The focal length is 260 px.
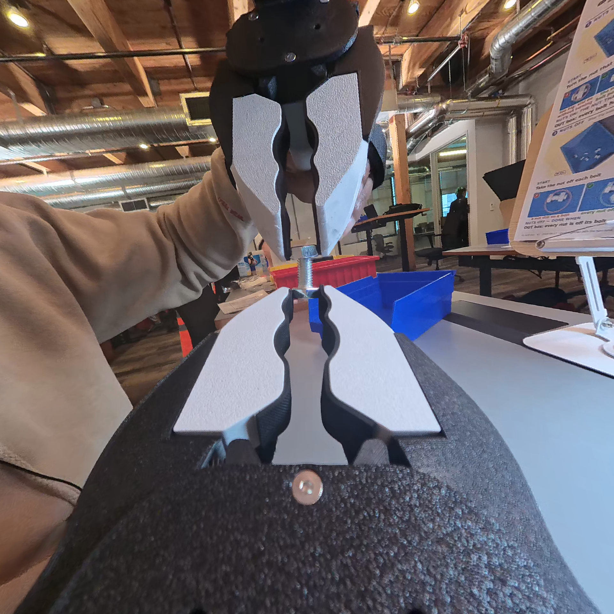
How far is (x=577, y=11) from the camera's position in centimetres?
292.2

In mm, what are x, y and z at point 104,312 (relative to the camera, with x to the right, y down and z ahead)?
(-246, 7, 314)

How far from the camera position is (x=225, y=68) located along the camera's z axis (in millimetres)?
145

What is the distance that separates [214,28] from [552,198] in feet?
13.125

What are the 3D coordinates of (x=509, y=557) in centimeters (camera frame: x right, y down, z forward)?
(3.3, 4.0, 4.1)

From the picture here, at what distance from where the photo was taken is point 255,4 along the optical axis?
0.147 meters

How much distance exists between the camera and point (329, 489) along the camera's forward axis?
0.049m

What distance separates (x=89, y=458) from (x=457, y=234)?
4721 millimetres

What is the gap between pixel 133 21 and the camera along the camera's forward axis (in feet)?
8.499

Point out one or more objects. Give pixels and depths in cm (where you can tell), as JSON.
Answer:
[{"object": "red bin", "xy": [335, 271], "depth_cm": 97.7}, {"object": "blue bin", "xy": [398, 299]}, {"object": "bench", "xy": [498, 382], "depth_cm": 33.8}, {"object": "instruction sheet", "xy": [571, 139], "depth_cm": 36.1}]

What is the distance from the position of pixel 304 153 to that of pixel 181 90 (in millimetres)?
4740

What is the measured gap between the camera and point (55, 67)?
2.854 metres

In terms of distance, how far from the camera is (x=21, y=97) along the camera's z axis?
2.879 metres

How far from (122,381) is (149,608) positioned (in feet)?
10.100

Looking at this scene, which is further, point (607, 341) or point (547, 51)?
point (547, 51)

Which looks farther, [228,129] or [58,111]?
[58,111]

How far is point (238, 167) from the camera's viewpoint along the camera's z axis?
0.421 ft
